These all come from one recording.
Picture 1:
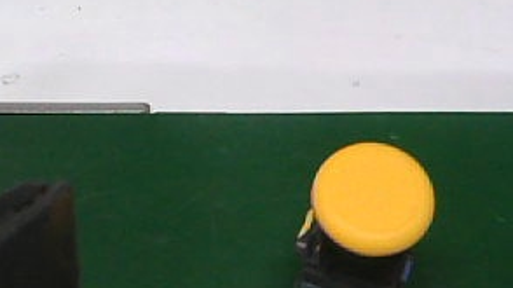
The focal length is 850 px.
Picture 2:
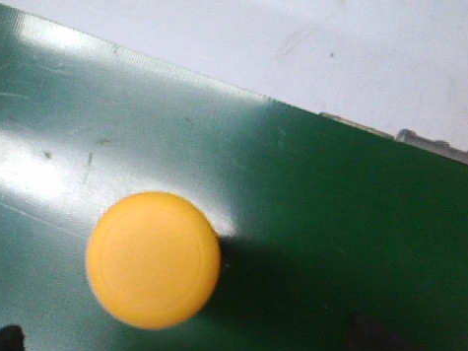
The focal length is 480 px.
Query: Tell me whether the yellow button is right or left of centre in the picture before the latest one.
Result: right
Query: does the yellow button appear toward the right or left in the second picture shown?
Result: left
